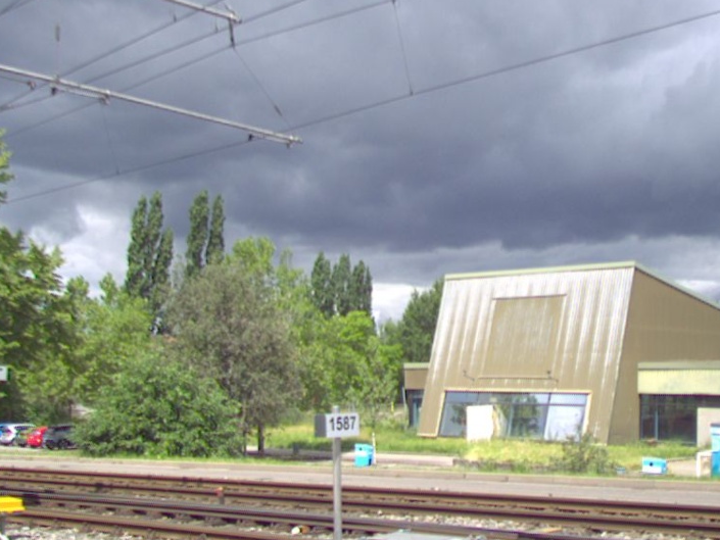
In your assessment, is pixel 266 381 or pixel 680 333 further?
pixel 680 333

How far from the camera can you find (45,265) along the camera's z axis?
4529cm

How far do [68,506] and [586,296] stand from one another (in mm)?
46569

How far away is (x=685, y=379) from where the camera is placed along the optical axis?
54.6 m

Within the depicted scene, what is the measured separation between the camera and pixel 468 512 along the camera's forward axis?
12.2 metres

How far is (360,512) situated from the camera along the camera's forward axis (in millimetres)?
13242

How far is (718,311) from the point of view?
64921 millimetres

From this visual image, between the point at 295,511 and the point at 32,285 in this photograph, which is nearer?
the point at 295,511

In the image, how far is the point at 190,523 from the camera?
12624mm

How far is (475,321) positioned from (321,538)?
52.2 meters

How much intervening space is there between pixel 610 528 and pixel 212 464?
624 inches

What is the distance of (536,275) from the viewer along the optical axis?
200 ft

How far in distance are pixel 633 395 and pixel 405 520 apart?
46624mm

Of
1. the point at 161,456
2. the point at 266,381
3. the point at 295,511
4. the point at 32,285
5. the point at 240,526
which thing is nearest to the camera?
the point at 240,526

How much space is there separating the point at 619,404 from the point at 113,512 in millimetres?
44482

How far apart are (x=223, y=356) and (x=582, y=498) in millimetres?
21921

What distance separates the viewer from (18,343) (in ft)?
146

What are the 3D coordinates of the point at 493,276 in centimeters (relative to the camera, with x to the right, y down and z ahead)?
(821, 42, 6279)

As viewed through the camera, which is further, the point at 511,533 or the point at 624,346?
the point at 624,346

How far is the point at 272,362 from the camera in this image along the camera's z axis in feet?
120

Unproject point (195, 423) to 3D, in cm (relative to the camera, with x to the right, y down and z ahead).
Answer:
(-471, 428, 2904)

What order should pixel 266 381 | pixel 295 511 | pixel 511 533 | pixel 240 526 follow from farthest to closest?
pixel 266 381
pixel 295 511
pixel 240 526
pixel 511 533

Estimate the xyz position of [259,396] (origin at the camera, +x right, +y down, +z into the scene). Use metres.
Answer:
(-3.55, 4.41, 36.10)
